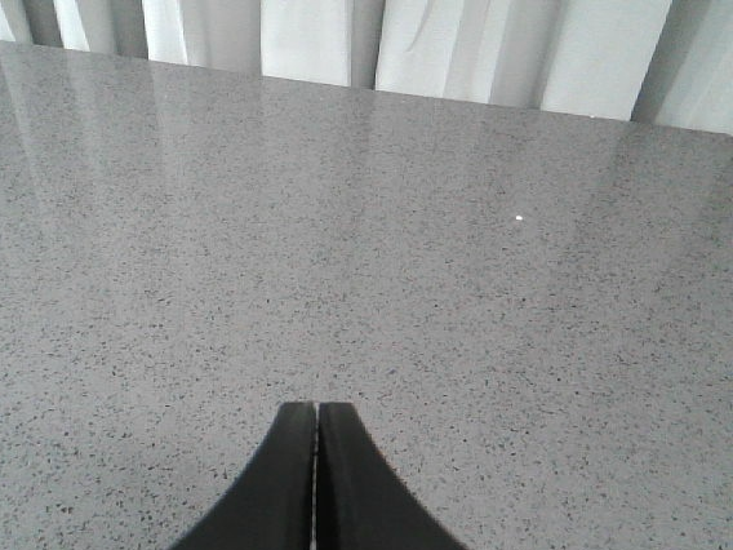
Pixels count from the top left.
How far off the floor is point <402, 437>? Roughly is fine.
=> It's 0 mm up.
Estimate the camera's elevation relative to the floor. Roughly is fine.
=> The camera is at 322 mm.
